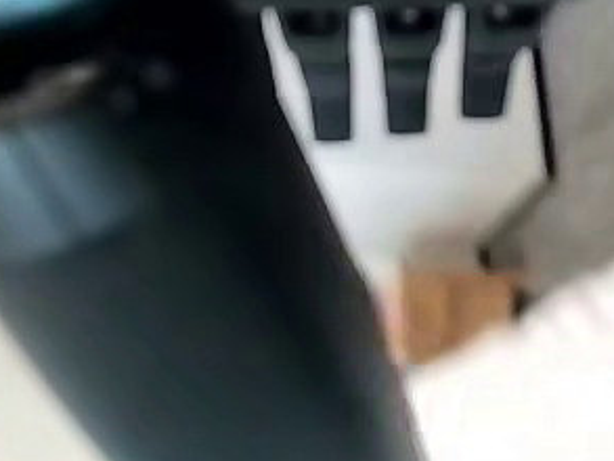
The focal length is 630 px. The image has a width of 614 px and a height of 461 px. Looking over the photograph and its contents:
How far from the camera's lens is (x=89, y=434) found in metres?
0.069

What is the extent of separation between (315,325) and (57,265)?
0.023 meters

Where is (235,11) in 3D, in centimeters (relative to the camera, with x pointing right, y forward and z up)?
(-0.6, 5.6, 1.9)

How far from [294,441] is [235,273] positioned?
0.021 m

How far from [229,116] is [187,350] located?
21 mm

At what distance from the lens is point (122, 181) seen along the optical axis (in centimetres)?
5.1

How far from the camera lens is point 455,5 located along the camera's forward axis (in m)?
0.080

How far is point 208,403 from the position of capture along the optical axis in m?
0.063

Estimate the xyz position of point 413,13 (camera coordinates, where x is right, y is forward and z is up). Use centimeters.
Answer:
(2.1, 11.9, 4.3)

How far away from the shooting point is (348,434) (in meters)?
0.071

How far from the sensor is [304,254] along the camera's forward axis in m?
0.062

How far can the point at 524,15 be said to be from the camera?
0.115 m

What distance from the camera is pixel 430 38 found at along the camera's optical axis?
0.126 meters

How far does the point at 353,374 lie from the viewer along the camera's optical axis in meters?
0.069

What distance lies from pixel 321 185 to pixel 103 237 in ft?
0.074

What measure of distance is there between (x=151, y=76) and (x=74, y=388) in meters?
0.031

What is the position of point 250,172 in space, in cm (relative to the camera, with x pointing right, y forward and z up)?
(-0.5, 5.6, 0.5)

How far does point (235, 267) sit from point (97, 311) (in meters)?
0.012
